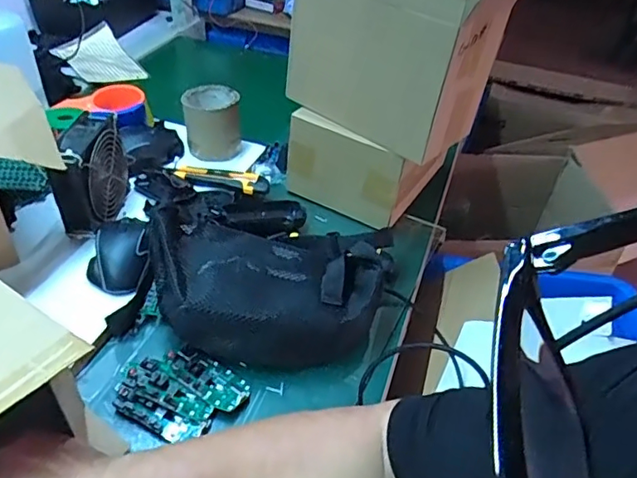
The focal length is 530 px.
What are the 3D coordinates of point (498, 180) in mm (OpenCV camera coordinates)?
(406, -132, 1206)

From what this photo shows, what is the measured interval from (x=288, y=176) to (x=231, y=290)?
0.933 feet

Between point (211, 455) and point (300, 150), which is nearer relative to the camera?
point (211, 455)

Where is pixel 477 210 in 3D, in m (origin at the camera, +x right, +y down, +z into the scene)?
(0.364, -0.066, 1.221)

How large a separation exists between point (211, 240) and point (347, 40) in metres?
0.315

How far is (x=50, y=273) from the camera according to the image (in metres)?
0.625

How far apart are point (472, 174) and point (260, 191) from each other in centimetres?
58.9

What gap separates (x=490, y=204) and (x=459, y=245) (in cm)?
28.9

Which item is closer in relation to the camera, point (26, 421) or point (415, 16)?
point (26, 421)

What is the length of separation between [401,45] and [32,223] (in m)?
0.511

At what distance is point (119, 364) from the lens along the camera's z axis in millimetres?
535

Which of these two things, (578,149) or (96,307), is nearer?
(96,307)

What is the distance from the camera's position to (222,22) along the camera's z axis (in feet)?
4.668

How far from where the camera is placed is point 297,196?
77.5 cm

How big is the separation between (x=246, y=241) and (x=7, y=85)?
0.317 meters

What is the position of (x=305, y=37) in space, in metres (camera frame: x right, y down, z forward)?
(-0.018, -0.283, 0.750)

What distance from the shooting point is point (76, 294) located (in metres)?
0.605

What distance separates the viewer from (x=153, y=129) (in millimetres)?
834

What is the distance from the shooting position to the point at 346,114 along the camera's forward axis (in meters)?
0.880

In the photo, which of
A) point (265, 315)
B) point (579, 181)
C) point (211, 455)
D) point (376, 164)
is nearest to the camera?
point (211, 455)

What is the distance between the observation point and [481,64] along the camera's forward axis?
0.590 m

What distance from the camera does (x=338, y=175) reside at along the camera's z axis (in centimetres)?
73.0

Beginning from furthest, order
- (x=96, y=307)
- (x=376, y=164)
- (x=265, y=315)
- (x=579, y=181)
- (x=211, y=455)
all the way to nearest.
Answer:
(x=579, y=181) → (x=376, y=164) → (x=96, y=307) → (x=265, y=315) → (x=211, y=455)
